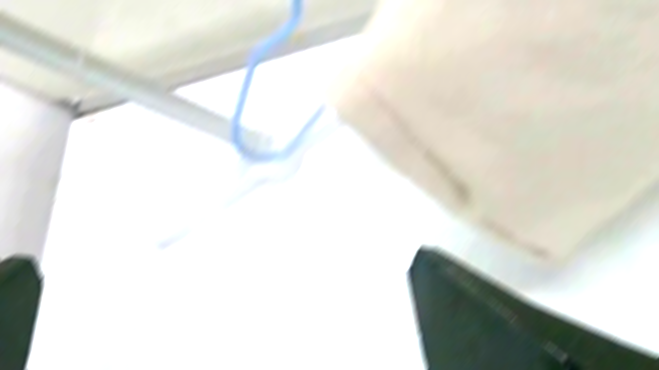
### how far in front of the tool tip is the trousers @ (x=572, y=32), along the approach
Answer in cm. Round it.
16 cm

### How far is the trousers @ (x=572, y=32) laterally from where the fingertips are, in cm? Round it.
right 16 cm

